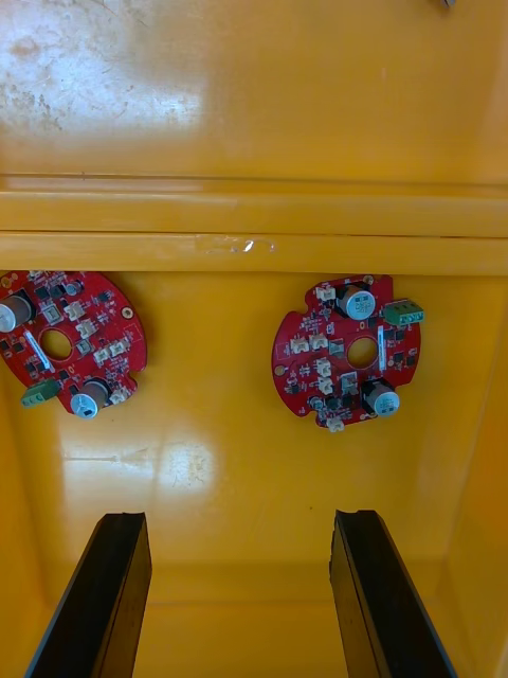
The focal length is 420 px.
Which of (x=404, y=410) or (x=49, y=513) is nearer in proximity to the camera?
(x=404, y=410)

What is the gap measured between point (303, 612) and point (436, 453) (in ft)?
0.530

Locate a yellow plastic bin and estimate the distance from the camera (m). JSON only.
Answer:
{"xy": [212, 477], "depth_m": 0.277}

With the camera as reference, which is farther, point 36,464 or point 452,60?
point 36,464

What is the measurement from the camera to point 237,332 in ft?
0.794

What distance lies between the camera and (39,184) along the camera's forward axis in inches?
8.25

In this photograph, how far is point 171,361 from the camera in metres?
0.247

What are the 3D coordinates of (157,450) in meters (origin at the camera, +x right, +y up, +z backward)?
(-0.056, -0.079, -0.269)

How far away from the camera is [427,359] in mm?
253

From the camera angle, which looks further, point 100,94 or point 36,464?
point 36,464

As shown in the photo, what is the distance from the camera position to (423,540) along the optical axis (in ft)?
0.994

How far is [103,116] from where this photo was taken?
0.666 ft

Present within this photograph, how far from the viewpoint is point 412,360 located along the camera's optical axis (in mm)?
249

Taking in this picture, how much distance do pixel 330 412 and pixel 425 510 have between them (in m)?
0.120

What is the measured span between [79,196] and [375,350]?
6.91 inches

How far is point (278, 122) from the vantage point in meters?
0.206

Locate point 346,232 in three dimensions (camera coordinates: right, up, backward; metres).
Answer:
(0.040, 0.037, -0.162)

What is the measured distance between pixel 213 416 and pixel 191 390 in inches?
0.90
